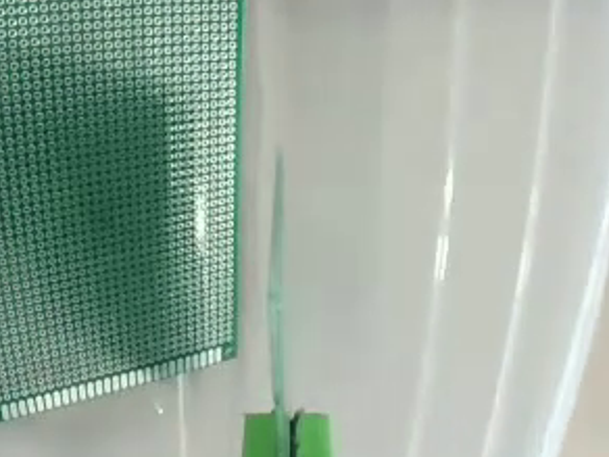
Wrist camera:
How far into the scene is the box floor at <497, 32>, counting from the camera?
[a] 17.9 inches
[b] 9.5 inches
b
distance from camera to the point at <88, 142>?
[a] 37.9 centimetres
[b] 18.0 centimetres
b
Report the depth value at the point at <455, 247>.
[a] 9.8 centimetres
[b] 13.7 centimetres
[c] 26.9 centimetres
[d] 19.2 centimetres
c
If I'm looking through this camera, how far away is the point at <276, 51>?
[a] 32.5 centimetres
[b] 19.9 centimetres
b
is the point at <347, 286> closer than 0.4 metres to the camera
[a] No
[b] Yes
b
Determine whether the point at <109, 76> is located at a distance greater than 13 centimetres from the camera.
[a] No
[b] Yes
b
